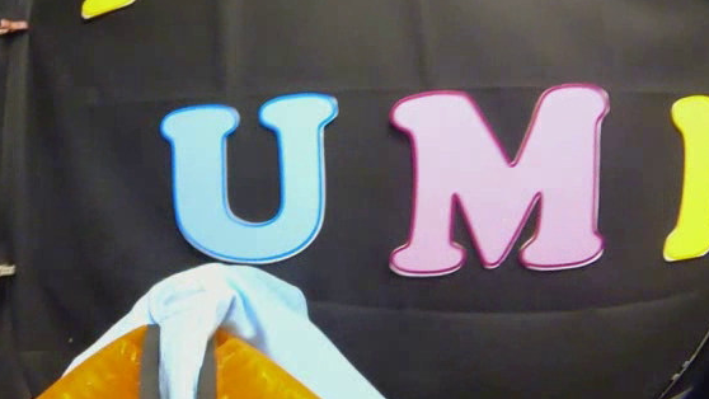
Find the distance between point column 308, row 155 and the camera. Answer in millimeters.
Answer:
629 millimeters
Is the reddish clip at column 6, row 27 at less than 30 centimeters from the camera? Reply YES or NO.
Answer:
NO
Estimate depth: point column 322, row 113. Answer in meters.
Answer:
0.617 meters
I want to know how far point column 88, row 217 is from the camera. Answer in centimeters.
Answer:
72.1 centimeters
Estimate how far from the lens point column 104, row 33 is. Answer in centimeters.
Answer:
66.9 centimeters
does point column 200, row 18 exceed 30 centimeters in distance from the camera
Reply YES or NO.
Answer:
YES
